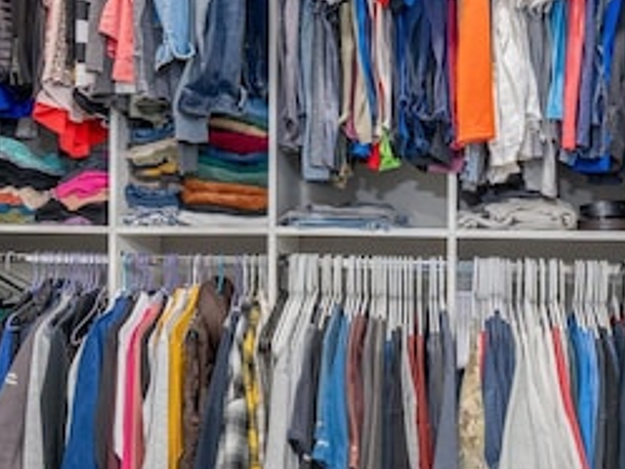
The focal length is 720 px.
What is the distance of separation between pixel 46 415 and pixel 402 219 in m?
1.05

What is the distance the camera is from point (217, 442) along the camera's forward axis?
5.49 feet

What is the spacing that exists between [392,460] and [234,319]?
0.49 m

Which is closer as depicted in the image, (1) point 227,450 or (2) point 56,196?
(1) point 227,450

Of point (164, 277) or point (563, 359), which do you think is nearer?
point (563, 359)

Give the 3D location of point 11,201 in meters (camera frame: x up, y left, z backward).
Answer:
(0.09, 0.86, -2.09)

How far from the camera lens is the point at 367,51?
1.72 meters

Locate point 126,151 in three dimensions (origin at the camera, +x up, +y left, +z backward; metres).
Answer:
(0.22, 0.50, -1.95)

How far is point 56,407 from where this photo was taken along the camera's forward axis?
1770 millimetres

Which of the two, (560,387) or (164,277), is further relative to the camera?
(164,277)

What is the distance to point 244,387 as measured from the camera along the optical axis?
5.54 feet

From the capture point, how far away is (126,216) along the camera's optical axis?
1953mm

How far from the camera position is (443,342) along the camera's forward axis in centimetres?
164

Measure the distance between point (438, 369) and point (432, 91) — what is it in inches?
25.3

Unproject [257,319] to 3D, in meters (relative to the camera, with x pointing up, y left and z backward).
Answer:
(-0.21, 0.13, -1.76)

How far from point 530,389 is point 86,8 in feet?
4.59

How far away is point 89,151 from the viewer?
6.67ft

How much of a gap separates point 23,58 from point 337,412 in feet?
3.95

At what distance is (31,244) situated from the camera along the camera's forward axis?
241 cm

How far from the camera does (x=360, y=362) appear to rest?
5.37 ft

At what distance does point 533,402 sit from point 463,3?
903 mm
